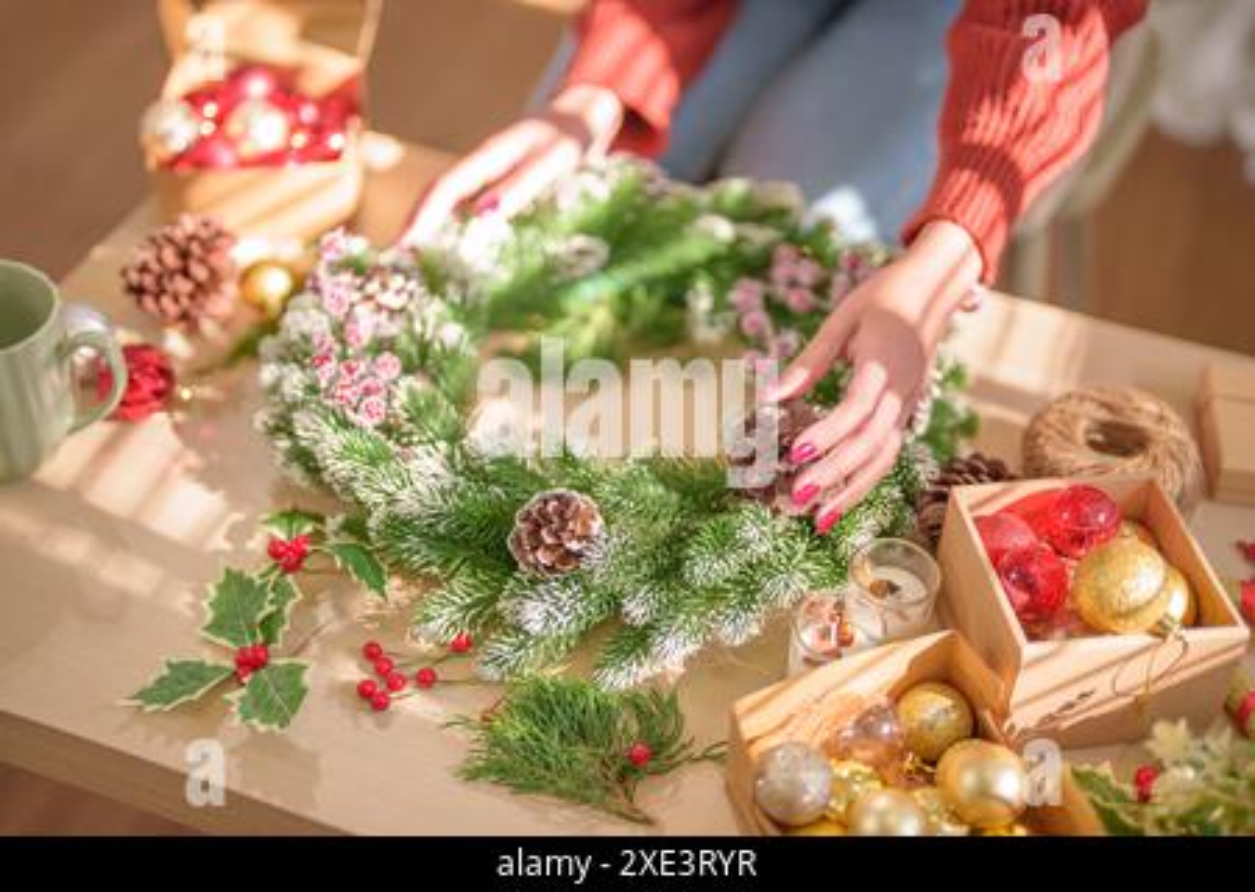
<question>For this image, is the wooden box with gold ornaments @ (893, 754) less than 2 m away from the camera?</question>
<answer>yes</answer>
<question>If I'm looking through this camera, how far away is the ball of twine @ (1114, 441)? Use a full sentence.</question>
<answer>The image puts the ball of twine @ (1114, 441) at a depth of 1.4 m.</answer>
<question>What's the camera depth reading for the fir sprig @ (581, 742)? Use a full sentence.</question>
<answer>The fir sprig @ (581, 742) appears at a camera distance of 1.2 m.</answer>
<question>how far away is pixel (517, 494) from the camera in this shot
Tell me briefly.</question>
<answer>By my estimate, pixel (517, 494) is 1.3 m from the camera.</answer>
<question>What's the depth of pixel (1083, 723) in this frame? Tell me briefly.</question>
<answer>The camera's distance to pixel (1083, 723) comes out to 1.2 m.</answer>
<question>Depth reading at pixel (966, 65)? Tell me briefly.</question>
<answer>The camera sees pixel (966, 65) at a depth of 1.4 m.</answer>
